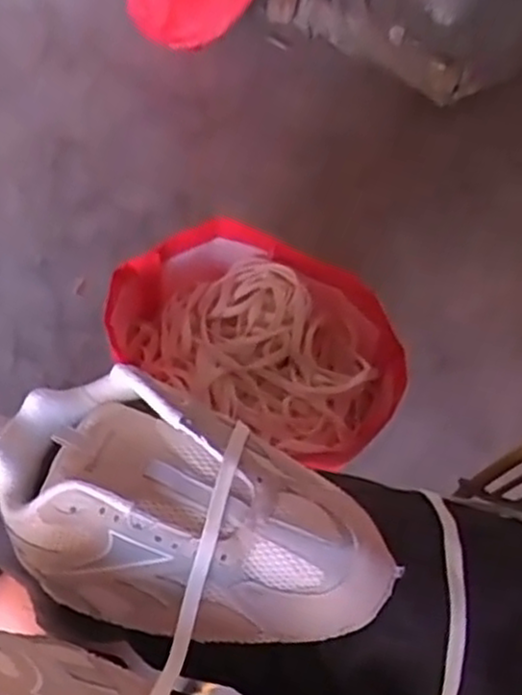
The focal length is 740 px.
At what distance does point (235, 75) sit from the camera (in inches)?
51.94

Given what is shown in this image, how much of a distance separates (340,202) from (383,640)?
101.2 centimetres

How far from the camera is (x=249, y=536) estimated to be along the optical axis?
0.397 metres

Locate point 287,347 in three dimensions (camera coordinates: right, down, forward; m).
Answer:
(0.023, 0.004, 0.712)

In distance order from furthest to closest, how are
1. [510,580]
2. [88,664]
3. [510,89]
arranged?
[510,89] → [510,580] → [88,664]

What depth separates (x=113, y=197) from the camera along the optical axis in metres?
1.107

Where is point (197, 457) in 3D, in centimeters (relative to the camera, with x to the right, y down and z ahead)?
(-3.6, 6.3, 41.5)

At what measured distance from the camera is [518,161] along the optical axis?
48.86 inches

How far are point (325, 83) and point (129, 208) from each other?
0.399 meters

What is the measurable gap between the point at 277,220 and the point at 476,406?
509mm

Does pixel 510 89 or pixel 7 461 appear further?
pixel 510 89

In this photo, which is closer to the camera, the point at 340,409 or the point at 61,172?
the point at 340,409

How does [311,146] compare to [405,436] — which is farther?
[311,146]

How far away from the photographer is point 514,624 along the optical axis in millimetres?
425

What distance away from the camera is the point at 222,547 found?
1.288 feet

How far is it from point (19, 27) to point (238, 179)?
424 mm

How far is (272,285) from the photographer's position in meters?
0.719

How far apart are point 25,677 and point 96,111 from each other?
39.61 inches

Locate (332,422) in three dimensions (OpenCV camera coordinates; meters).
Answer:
(0.062, 0.070, 0.672)

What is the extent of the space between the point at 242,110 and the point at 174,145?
14.5 cm

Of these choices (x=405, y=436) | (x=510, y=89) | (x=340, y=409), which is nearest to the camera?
(x=340, y=409)

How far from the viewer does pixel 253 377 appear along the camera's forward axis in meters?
0.705

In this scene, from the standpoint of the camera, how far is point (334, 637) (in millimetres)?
396
